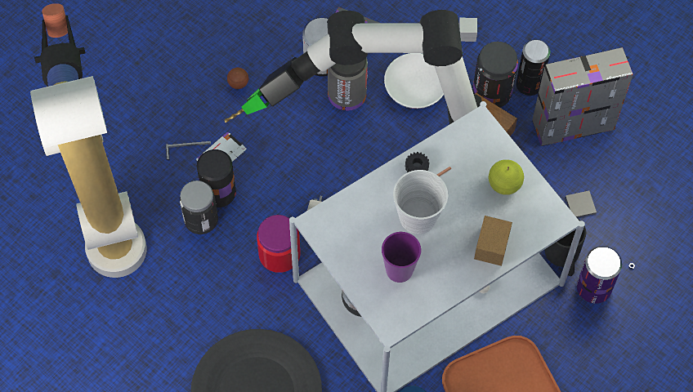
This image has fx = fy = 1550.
Does the gap between the lens and the box near (581, 96) exceed 5.1 m? Return a boolean.
false
From where the camera sits, does the cube near (468, 29) lie nearer than the cup near (419, 200)? Return a boolean.
false
Is the spot at (335, 216) more than 1 m from where the picture was taken? Return a boolean.
true
From where this photo was taken, how far away is the spot at (539, 260) (meters)? A rough figure will do.
2.9 m
More than 6 m between the camera and the tile near (581, 204)? Return a boolean.
false
Judging from the image, how far is the cube near (468, 29) from the cup near (419, 200) (meters)? A rough figure will do.
0.6 m
how far apart the box near (581, 96) and the spot at (565, 224)
Measure in meters. A rough figure will do.
0.3 m
The tile near (581, 204) and the spot at (339, 327): distance (meters)? A rough figure will do.
0.5 m
